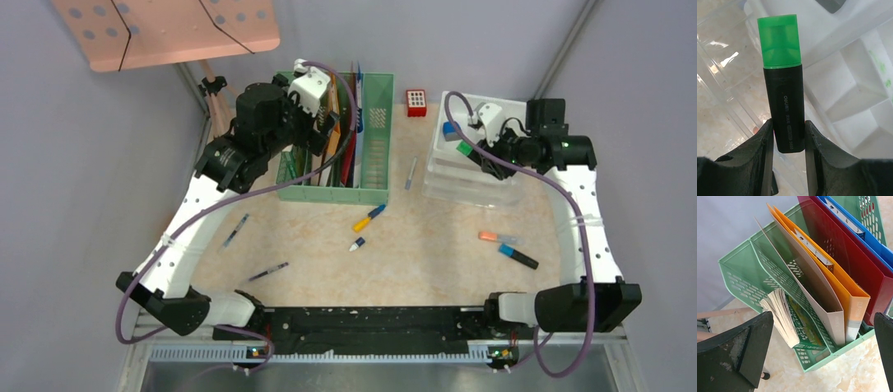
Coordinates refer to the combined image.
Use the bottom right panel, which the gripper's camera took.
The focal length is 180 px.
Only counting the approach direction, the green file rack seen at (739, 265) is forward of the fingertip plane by 9 inches.
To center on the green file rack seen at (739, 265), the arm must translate left.
